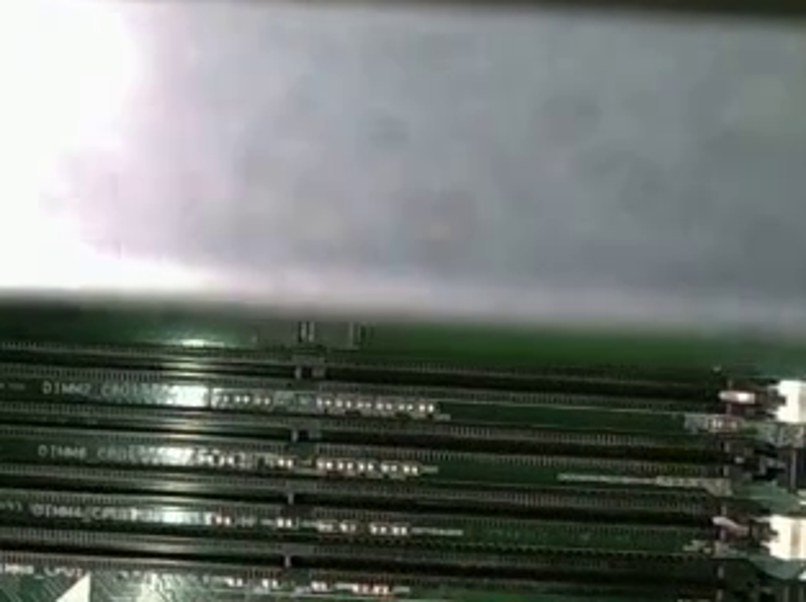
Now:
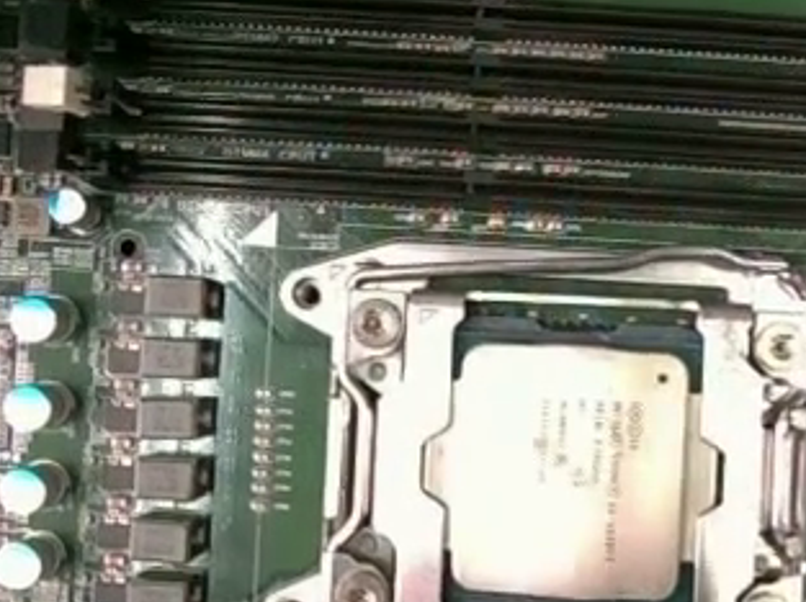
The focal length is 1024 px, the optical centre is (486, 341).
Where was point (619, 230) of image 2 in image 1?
[449, 592]
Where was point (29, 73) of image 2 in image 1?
out of view
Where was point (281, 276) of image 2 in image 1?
out of view
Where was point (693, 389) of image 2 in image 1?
out of view
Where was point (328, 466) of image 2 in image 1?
out of view
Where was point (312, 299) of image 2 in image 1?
out of view
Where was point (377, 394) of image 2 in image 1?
out of view
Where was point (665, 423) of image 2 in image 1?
out of view
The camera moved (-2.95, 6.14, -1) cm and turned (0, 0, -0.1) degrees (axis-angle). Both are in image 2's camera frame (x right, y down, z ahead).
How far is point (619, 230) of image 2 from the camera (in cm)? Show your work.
Same point in image 1: (449, 592)
Lens distortion: small
With the camera's turn undone = (449, 592) rotated by (0, 0, 0.1) degrees = (449, 592)
Parallax in y = 592 - 230 = 362 px
Pixels from centre = 592 - 341 = 251 px
Depth = (focal length * move down - pixels from centre * move ahead) / parallax = (1024 * 6.14 - 251 * (-1)) / 362 = (6287.36 - (-251)) / 362 = 6538.36 / 362 = 18.1 cm
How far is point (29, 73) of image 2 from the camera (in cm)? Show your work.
Same point in image 1: out of view, so can't triangulate
Depth ~ 16.0 cm
